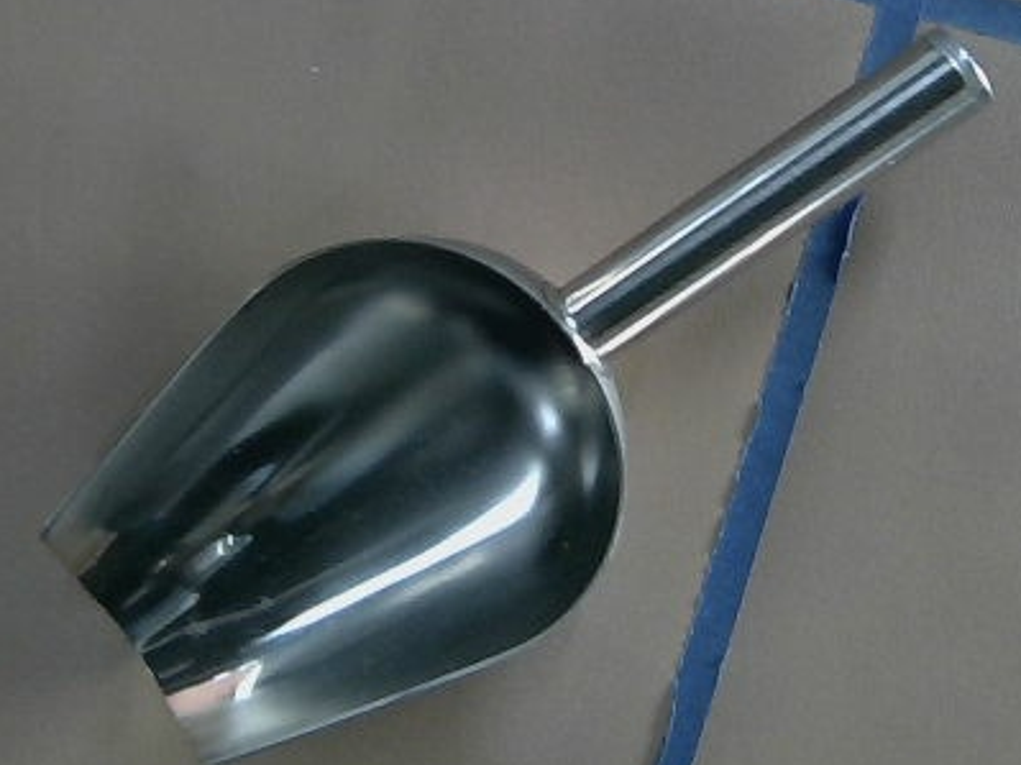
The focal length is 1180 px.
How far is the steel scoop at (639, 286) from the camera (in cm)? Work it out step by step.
True size ≈ 23.6 cm
Edge pixels: (138, 650), (963, 52)
Size in the image = sqrt((963 - 138)^2 + (650 - 52)^2) = 1019 px
Depth = focal length * true size / size in the image = 1180 * 23.6 / 1019 = 27.3 cm
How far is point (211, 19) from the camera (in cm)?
29.8
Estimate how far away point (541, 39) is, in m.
0.292
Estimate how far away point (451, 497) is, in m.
0.270
